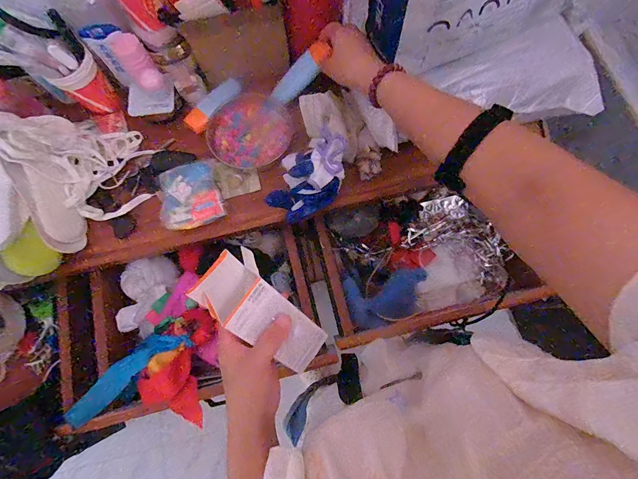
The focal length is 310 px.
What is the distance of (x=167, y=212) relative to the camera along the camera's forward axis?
1.566 ft

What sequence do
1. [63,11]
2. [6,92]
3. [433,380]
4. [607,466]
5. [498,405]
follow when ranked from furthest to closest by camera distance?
[6,92] → [63,11] → [433,380] → [498,405] → [607,466]

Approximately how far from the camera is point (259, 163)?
1.678 feet

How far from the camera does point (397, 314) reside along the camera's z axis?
540mm

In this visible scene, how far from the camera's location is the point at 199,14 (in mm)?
415

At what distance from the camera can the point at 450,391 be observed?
26.7cm

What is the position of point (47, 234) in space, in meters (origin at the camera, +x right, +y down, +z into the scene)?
(-0.381, -0.007, 0.440)

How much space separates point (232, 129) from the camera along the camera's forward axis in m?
0.531

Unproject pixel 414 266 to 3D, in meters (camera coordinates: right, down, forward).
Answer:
(0.174, 0.050, 0.570)

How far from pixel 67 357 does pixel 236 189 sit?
385 millimetres

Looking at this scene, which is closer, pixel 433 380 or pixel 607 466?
pixel 607 466

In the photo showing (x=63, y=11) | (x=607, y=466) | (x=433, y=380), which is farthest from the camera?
(x=63, y=11)

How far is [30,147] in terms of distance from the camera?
1.429 ft

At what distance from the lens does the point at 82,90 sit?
502 mm

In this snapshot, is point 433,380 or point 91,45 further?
point 91,45

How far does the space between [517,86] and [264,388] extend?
20.53 inches

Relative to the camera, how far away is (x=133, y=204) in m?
0.494

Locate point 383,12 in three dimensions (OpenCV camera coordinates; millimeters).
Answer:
(82, -287, 398)

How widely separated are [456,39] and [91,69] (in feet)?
1.791

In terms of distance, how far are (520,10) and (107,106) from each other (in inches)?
24.93

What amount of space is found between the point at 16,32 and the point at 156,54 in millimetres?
168

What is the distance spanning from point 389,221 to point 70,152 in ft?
1.701

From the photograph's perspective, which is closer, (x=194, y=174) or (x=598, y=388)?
(x=598, y=388)
